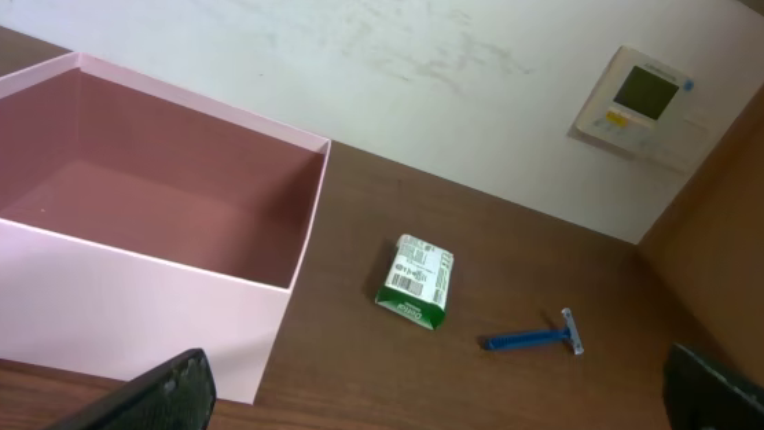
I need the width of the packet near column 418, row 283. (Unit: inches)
About 2.1 in.
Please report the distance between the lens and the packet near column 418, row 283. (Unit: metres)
About 0.371 m.
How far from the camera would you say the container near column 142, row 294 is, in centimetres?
About 20.9 cm.
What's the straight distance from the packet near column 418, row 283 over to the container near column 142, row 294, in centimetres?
About 20.7 cm.
